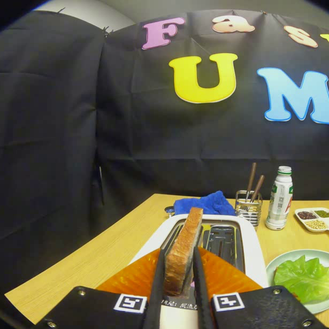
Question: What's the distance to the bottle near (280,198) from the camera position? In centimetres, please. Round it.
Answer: 39

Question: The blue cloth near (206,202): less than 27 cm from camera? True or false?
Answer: False

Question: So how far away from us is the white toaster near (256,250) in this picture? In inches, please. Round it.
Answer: 5

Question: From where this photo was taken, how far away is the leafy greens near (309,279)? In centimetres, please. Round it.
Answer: 16

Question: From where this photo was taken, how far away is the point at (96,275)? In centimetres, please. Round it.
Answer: 27

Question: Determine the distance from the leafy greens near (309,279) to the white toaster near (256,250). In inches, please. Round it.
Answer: 8

